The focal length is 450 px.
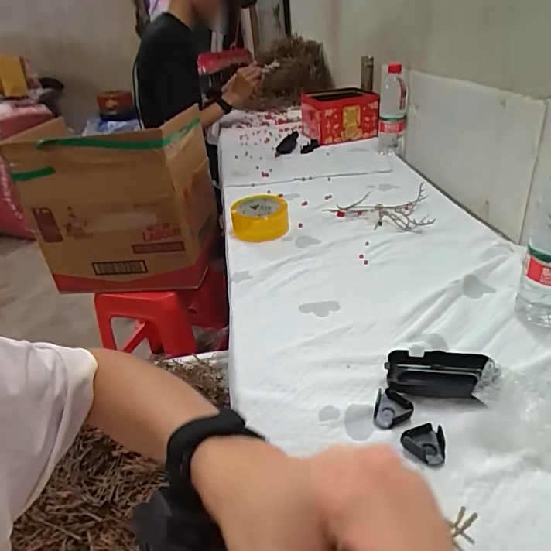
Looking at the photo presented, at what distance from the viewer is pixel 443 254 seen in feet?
2.33

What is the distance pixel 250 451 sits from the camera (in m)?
0.25

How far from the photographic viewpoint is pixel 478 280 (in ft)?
2.11

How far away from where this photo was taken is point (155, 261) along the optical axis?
1.23 meters

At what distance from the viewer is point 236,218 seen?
0.85 metres

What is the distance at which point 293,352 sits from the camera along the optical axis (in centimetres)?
54.9

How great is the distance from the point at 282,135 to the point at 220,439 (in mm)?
1346

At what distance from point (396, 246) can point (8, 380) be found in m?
0.62

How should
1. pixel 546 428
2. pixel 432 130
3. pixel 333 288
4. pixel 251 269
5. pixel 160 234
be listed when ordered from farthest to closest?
pixel 160 234, pixel 432 130, pixel 251 269, pixel 333 288, pixel 546 428

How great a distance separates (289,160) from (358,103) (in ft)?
0.87

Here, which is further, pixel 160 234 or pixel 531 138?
pixel 160 234

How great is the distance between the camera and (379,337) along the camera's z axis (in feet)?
1.83

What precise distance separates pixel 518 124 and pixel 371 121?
2.068 feet

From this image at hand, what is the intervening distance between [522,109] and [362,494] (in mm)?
736

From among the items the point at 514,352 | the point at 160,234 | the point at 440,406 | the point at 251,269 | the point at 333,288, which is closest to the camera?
the point at 440,406

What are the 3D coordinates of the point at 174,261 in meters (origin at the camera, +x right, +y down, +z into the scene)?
(-0.279, -0.037, 1.235)

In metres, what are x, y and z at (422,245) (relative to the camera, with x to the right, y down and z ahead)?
(0.248, -0.050, 0.755)

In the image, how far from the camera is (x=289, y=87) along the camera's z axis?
1931 millimetres

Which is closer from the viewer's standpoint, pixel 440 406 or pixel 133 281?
pixel 440 406

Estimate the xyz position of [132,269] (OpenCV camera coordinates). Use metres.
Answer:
(-0.401, -0.016, 1.255)

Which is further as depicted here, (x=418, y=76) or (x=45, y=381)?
(x=418, y=76)

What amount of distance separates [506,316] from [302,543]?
0.50 metres

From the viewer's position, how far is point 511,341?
53.0 cm
